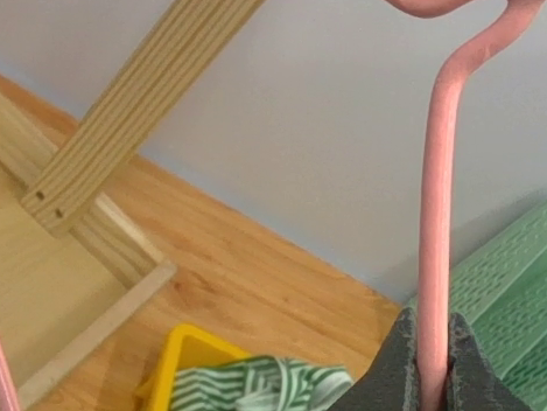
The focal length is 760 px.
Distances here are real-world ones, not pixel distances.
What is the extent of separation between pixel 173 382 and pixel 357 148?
1.162 ft

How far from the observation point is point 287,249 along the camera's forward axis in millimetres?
942

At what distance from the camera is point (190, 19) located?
59.1 cm

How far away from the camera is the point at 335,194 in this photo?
36.07 inches

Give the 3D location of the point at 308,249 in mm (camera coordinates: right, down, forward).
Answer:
(47, 56, 972)

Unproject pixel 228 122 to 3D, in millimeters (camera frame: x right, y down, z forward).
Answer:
(-45, -90, 859)

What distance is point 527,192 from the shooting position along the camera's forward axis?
0.896m

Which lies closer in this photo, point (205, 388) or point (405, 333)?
point (405, 333)

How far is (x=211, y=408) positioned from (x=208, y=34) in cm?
29.0

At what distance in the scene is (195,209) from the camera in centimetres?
88.3

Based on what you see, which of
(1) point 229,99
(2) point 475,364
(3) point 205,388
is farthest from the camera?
(1) point 229,99

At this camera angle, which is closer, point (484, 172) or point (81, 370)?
point (81, 370)

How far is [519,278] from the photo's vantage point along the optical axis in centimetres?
90.5

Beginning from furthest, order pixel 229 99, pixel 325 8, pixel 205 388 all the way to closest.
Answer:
1. pixel 229 99
2. pixel 325 8
3. pixel 205 388

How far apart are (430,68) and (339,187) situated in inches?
7.38

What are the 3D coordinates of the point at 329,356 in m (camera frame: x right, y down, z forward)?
(0.066, 0.173, 0.870)

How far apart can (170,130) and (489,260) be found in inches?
15.84

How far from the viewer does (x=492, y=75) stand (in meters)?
0.799

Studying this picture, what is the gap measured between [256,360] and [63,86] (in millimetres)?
369

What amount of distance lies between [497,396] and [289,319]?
778 millimetres

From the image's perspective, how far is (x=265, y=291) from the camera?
0.871m

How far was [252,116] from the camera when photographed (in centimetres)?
85.3

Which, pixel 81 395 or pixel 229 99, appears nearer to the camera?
pixel 81 395
